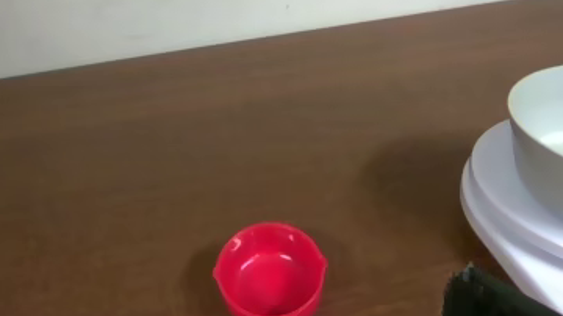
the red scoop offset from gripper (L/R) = right 3.2 centimetres
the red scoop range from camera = 30.3 centimetres
